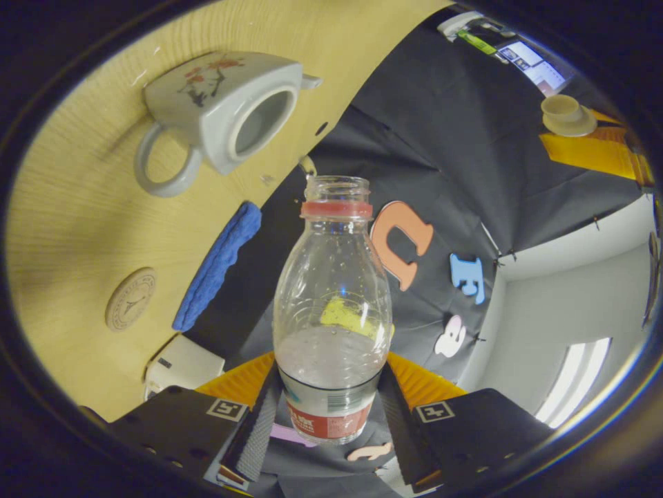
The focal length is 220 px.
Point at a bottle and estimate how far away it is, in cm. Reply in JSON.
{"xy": [333, 333], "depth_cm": 9.3}
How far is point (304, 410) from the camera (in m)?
0.100
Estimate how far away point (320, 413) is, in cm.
9.7
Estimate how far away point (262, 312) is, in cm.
57.6
